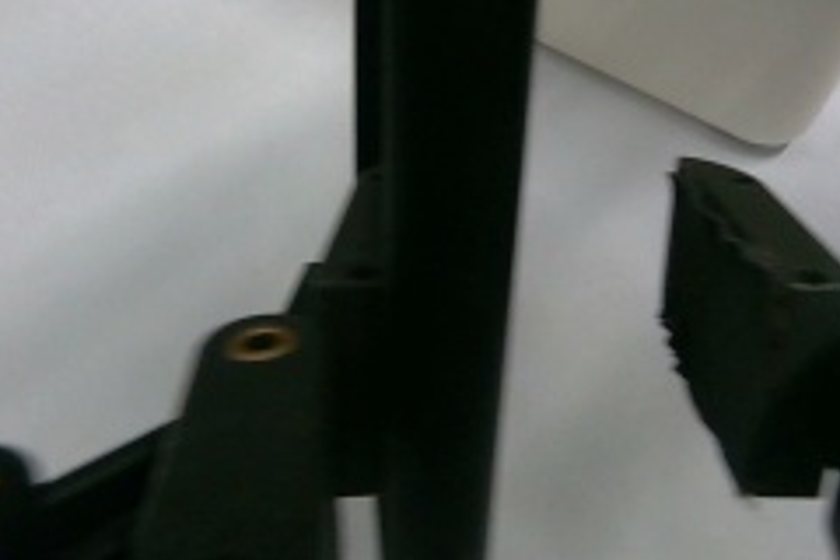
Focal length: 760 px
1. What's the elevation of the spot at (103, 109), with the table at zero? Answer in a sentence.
It's 0.0 cm up.
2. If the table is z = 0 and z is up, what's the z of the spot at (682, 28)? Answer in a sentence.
It's 4.0 cm up.
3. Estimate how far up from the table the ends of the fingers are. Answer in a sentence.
The tips are 10.2 cm up.
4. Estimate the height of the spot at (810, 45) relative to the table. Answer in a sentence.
It's 5.2 cm up.
